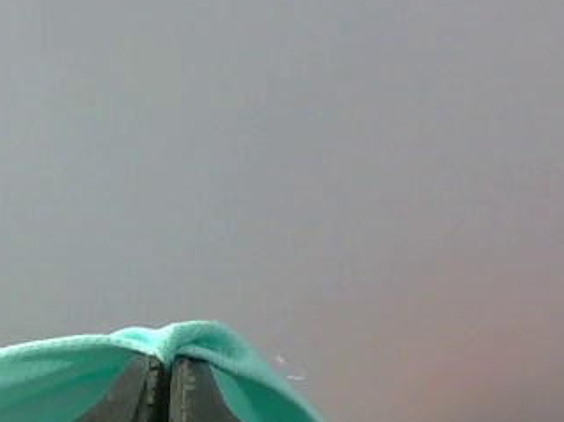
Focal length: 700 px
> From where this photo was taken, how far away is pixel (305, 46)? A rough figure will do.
27 in
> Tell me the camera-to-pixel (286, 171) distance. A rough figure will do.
29 in
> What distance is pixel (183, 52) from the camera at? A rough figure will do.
27 in
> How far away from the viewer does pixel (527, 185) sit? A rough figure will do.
29 in
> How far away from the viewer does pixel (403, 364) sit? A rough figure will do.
31 in
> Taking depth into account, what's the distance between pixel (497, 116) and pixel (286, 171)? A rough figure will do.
8 in
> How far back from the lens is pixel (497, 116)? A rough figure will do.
28 in
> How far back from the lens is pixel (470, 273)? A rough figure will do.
30 in
